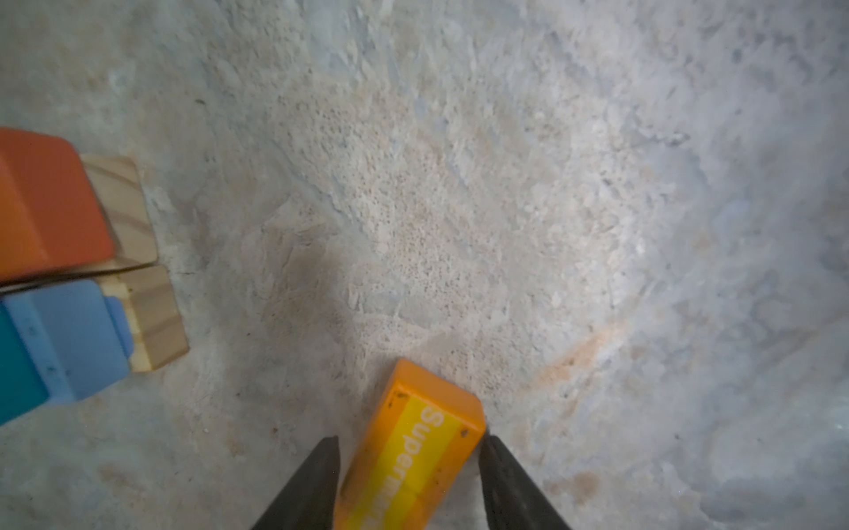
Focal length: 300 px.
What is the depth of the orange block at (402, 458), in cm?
8.6
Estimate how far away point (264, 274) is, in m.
0.096
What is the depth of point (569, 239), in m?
0.082
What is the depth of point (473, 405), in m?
0.089
